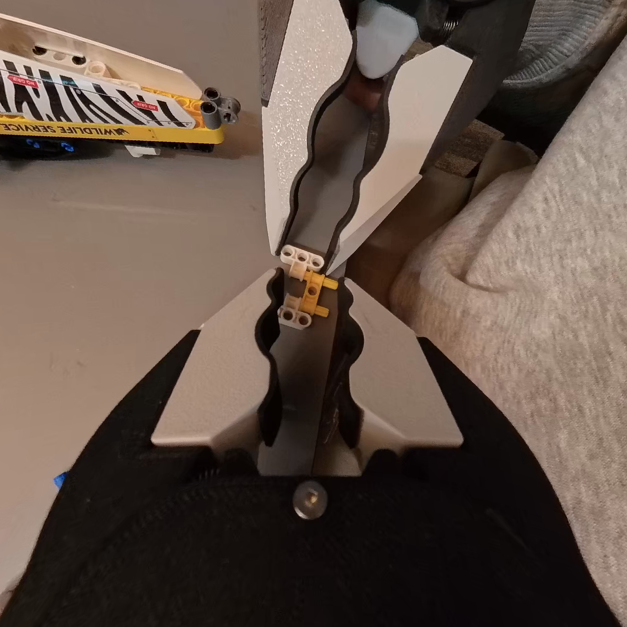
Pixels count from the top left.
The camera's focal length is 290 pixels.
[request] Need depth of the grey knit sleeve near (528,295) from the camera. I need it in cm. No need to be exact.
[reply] The grey knit sleeve near (528,295) sits about 13 cm away.
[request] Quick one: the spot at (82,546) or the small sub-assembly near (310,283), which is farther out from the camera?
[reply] The small sub-assembly near (310,283), I'd say.
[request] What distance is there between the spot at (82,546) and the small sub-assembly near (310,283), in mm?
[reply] It comes to 121 mm.
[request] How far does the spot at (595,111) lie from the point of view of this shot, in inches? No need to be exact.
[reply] The spot at (595,111) sits about 5 in away.
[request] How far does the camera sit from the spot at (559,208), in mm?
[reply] 130 mm.
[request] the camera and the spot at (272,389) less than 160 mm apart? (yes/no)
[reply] Yes
